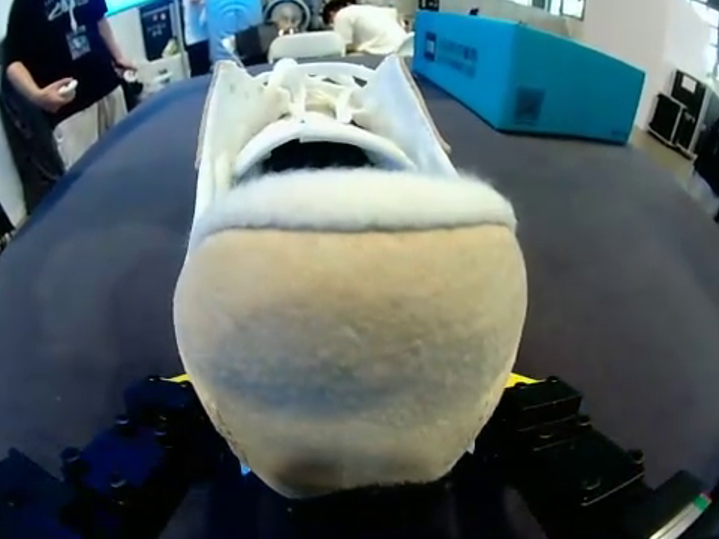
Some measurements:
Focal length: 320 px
### Estimate depth: the spot at pixel (x=390, y=38).
173 cm

### What's the difference between how far the spot at pixel (x=402, y=3) is and how far the spot at pixel (x=158, y=168) is from the camera?
421 cm

### Depth to the spot at pixel (x=381, y=53), please.
179 cm

